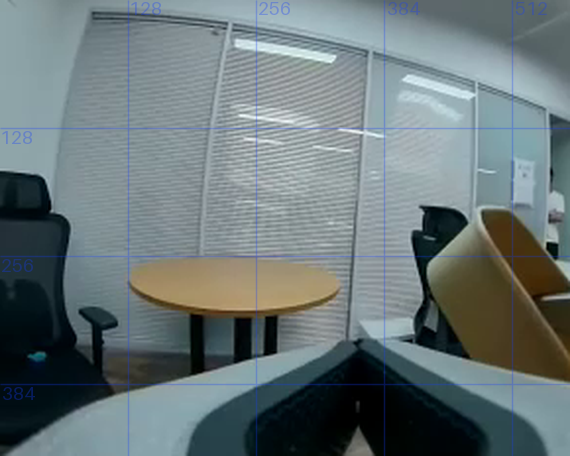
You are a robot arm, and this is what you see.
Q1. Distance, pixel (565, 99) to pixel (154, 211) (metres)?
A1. 4.49 meters.

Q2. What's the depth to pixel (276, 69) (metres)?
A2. 2.04 meters.

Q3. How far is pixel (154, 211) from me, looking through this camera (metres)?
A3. 2.04 meters.

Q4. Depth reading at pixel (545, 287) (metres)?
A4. 0.17 meters.

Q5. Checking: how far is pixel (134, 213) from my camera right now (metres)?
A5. 2.03 meters.

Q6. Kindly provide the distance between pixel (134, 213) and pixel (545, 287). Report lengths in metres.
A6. 2.23 meters.

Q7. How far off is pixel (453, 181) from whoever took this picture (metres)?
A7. 2.25 meters.

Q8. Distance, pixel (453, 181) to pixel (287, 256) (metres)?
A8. 1.54 meters.

